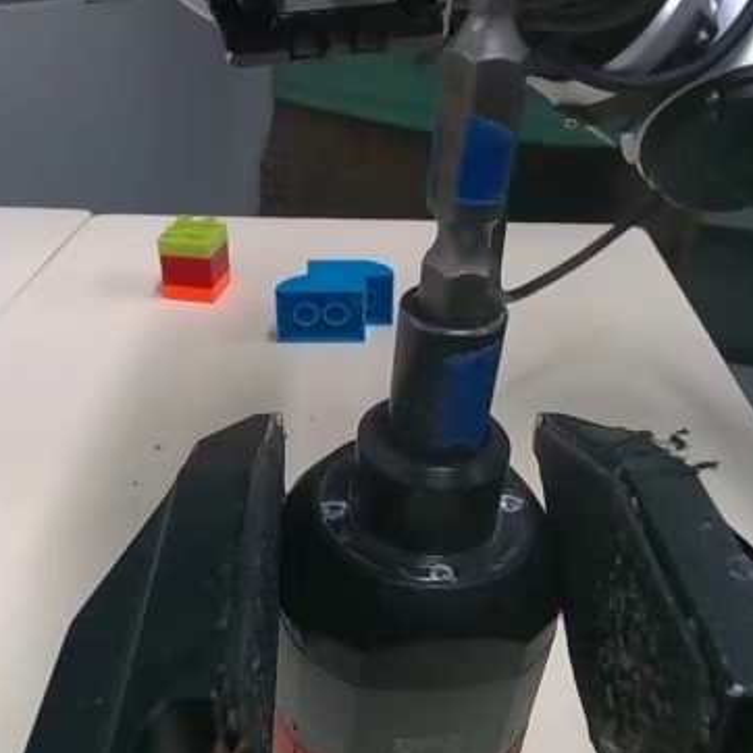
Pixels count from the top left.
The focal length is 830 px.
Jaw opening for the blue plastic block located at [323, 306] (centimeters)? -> 4.4 cm
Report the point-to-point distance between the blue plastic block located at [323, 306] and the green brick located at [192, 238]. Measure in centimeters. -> 9.5 cm
